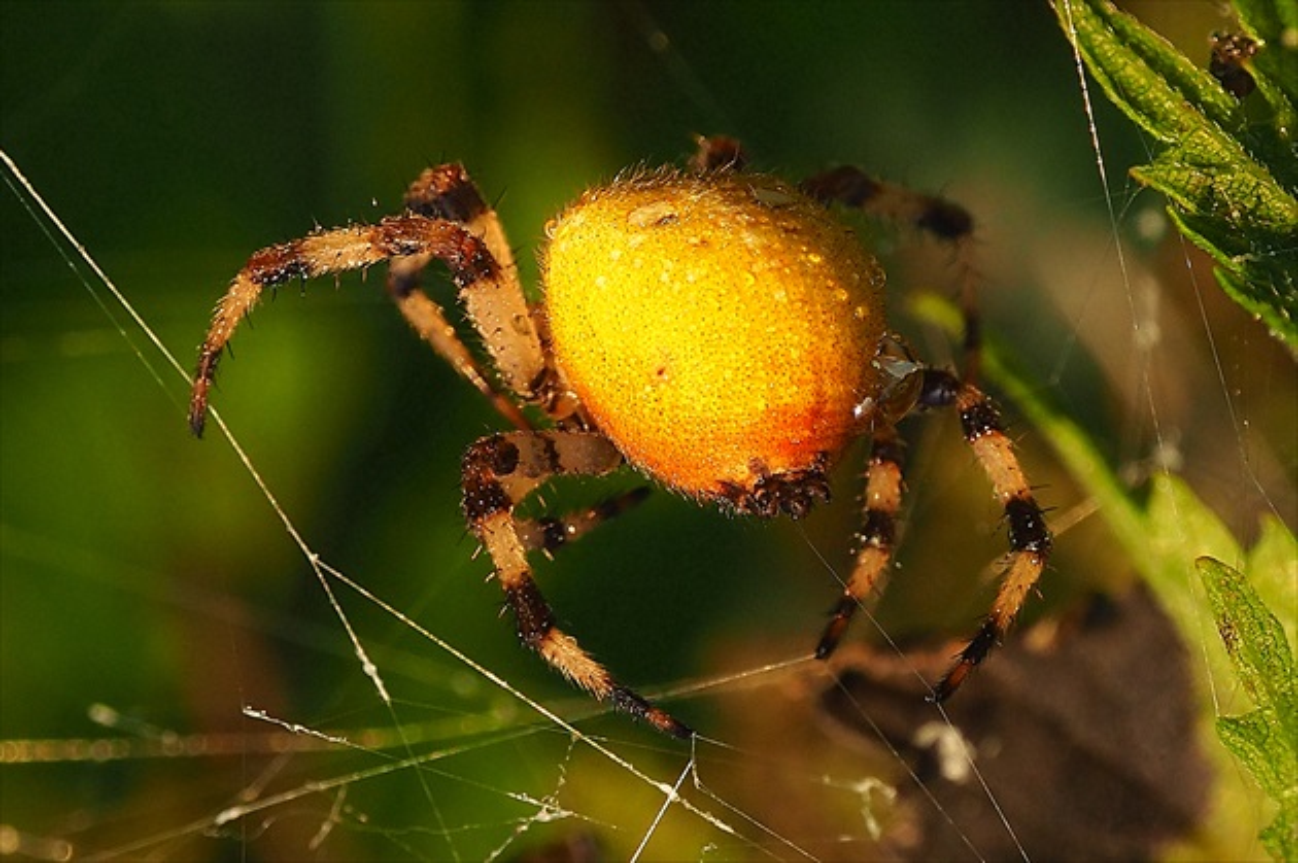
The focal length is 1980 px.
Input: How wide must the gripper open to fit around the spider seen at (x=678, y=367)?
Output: 2.9 cm
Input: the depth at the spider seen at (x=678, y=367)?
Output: 7.1 cm
